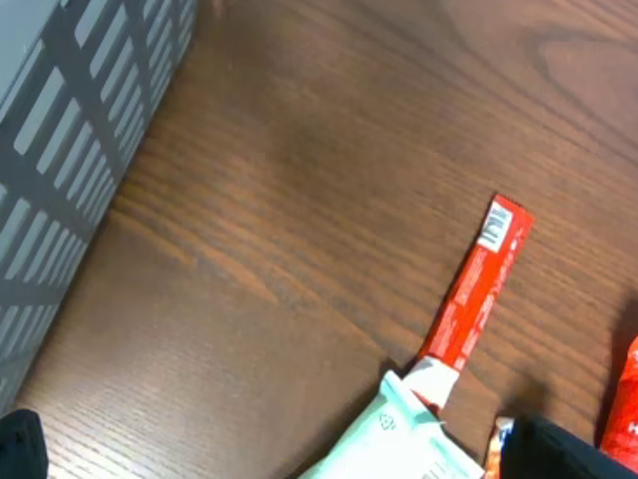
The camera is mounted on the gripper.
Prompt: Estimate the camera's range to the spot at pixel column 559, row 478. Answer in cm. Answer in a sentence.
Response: The camera is separated from the spot at pixel column 559, row 478 by 8.1 cm.

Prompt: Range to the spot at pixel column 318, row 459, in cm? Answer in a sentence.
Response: Judging by eye, the spot at pixel column 318, row 459 is 35.5 cm from the camera.

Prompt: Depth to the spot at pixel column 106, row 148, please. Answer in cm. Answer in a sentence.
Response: Seen from the camera, the spot at pixel column 106, row 148 lies at a depth of 24.3 cm.

